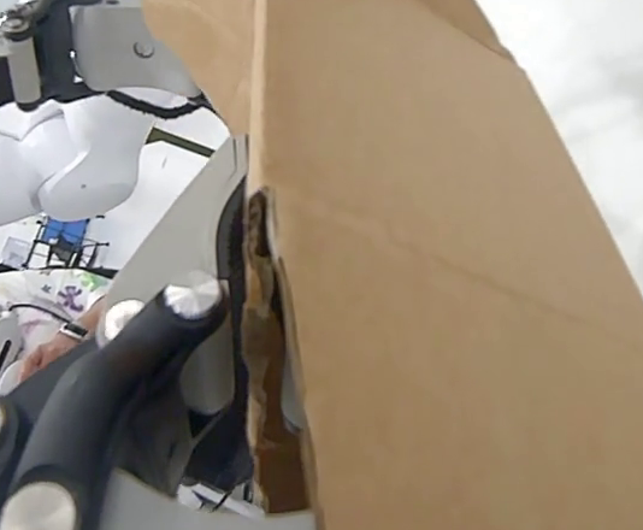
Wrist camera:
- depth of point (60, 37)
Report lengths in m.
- Approximately 0.201 m.
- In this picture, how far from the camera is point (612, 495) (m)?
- About 0.073 m from the camera.
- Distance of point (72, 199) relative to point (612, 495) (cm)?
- About 49.0 cm apart.
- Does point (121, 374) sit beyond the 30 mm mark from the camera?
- yes
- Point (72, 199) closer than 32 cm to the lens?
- no
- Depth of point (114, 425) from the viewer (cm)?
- That's 7.0 cm.
